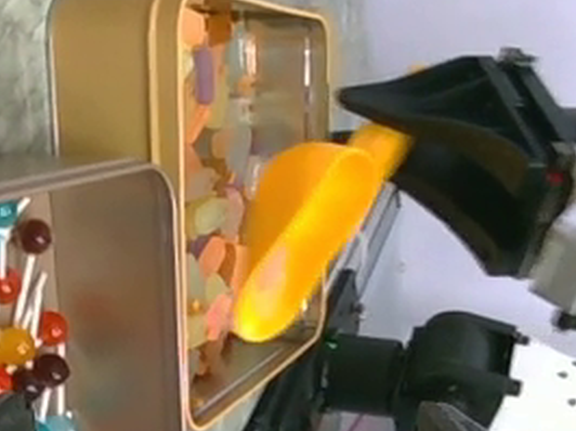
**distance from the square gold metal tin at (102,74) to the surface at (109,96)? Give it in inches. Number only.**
0.3

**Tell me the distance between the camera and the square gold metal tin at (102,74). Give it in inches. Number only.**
13.2

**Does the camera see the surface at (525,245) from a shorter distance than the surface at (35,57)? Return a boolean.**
False

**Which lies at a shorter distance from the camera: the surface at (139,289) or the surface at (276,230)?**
surface at (139,289)

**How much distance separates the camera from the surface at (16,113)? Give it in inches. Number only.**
12.6

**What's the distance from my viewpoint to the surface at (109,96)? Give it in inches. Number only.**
13.2

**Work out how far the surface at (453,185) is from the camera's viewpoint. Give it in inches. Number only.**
17.8

